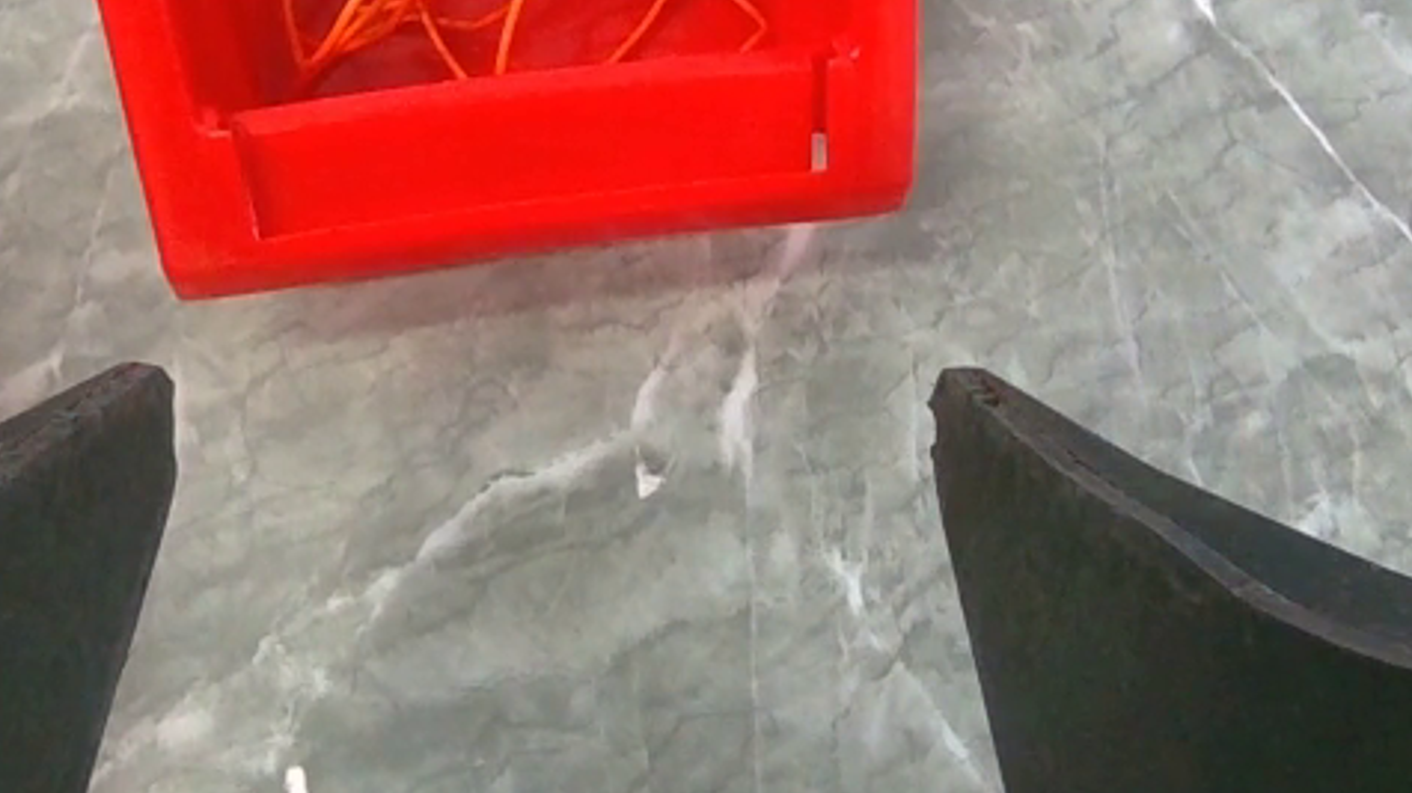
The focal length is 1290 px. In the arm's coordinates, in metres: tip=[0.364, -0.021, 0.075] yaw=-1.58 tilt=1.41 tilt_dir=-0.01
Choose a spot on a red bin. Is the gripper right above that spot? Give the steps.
Red bin: at (411, 173)
Going straight down, the gripper lands at: (558, 567)
Error right in the image ≈ -0.023 m
Error up in the image ≈ 0.052 m
Image right, in the arm's axes = (cos(yaw), sin(yaw)) = (cos(-1.58), sin(-1.58)) = (-0.009, -1.000)
Image up, in the arm's axes = (-sin(yaw), cos(yaw)) = (1.000, -0.009)
Move = error right * image right + error up * image up = -0.023 * (-0.009, -1.000) + 0.052 * (1.000, -0.009) = (0.052, 0.023) m
Goal = tip + move = (0.364, -0.021) + (0.052, 0.023) = (0.416, 0.002) m
Length of the move = sqrt(0.052^2 + 0.023^2) = 0.057 m
Lined up (within 0.02 m)? 0.057 >= 0.02, so no
